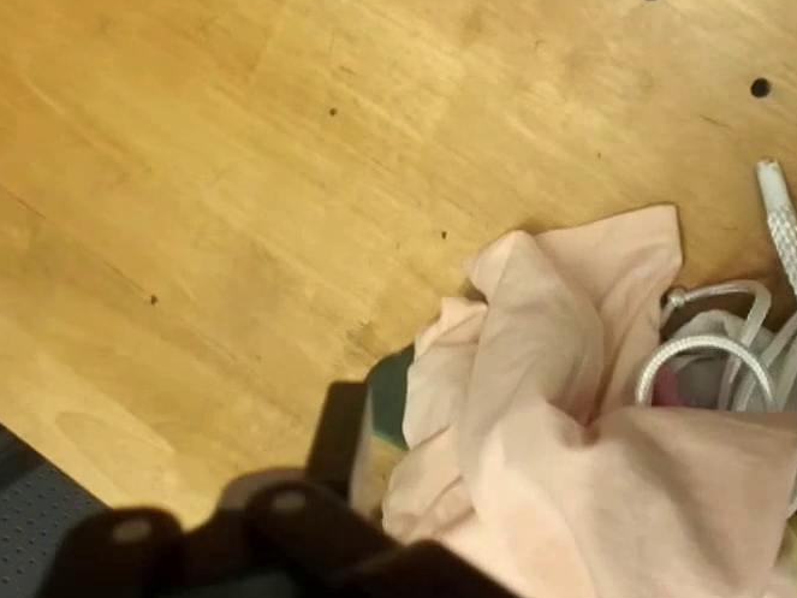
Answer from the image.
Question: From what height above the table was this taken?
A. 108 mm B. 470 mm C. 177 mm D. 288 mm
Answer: B. 470 mm

